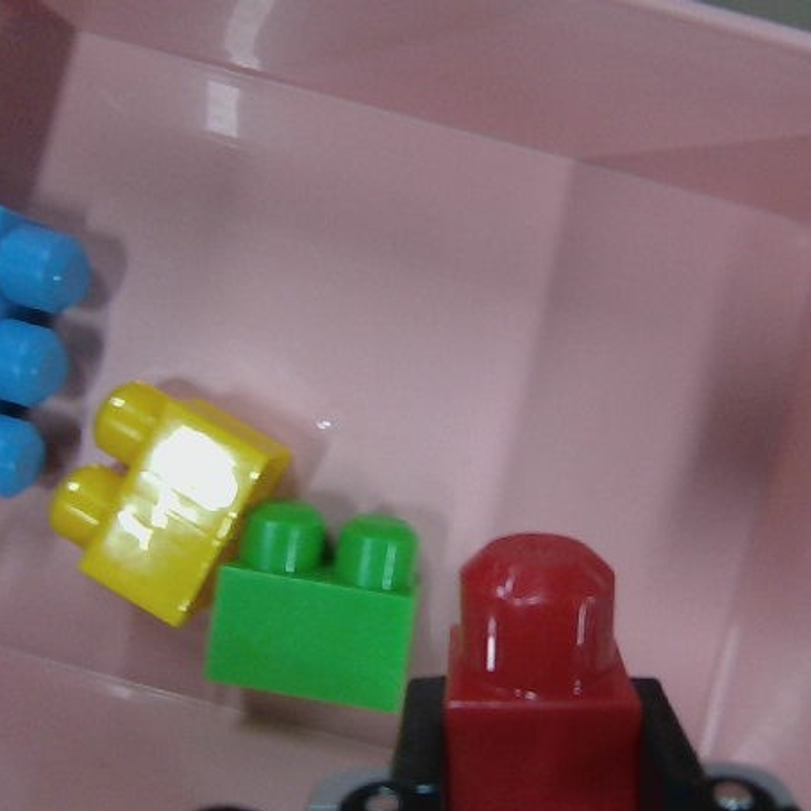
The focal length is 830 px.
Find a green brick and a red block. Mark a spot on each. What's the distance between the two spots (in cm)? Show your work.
Green brick: pixel (311, 626), depth ~ 26.4 cm
Red block: pixel (542, 706), depth ~ 13.0 cm
Gap in the image plane ~ 6.4 cm
Depth gap = 26.4 - 13.0 = 13.4 cm
Distance = sqrt(gap in the image plane**2 + depth gap**2) = sqrt(6.4**2 + 13.4**2) = 14.8 cm
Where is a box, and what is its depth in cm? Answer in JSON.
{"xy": [640, 277], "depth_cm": 28.9}
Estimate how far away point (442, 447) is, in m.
0.292
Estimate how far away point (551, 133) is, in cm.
27.1
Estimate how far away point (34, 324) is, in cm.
28.6
